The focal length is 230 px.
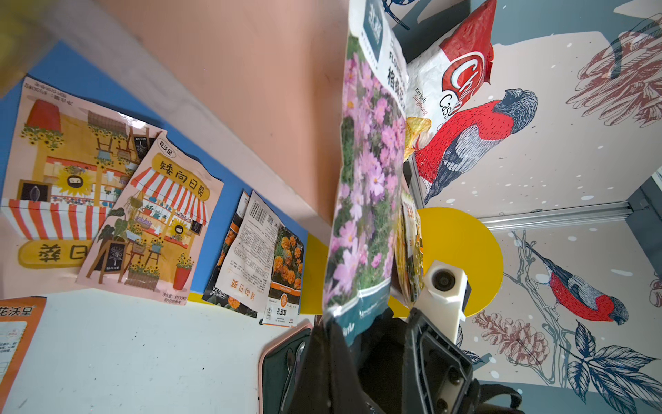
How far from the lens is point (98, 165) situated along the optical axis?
9.10 inches

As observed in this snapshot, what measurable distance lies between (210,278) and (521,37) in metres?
0.571

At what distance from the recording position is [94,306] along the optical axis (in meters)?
0.321

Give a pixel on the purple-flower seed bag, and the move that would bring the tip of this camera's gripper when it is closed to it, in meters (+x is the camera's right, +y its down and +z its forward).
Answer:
(366, 180), offset (0.019, -0.060, 0.015)

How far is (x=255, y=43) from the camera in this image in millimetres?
68

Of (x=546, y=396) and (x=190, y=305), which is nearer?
(x=190, y=305)

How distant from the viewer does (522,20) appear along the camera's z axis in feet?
1.100

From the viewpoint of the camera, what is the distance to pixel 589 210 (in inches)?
26.68

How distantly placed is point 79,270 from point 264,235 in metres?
0.250

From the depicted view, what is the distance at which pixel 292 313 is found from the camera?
1.604 feet

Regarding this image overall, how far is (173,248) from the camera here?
0.937 ft

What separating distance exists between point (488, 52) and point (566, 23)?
145mm

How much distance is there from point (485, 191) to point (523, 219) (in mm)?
195

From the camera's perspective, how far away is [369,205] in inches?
4.61

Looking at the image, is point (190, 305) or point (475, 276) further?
point (190, 305)

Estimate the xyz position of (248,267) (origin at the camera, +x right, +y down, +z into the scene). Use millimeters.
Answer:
(-132, 103, 393)

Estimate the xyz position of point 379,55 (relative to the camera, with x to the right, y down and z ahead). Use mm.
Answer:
(28, -73, 124)

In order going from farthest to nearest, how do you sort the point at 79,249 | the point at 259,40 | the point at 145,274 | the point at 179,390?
the point at 179,390, the point at 145,274, the point at 79,249, the point at 259,40
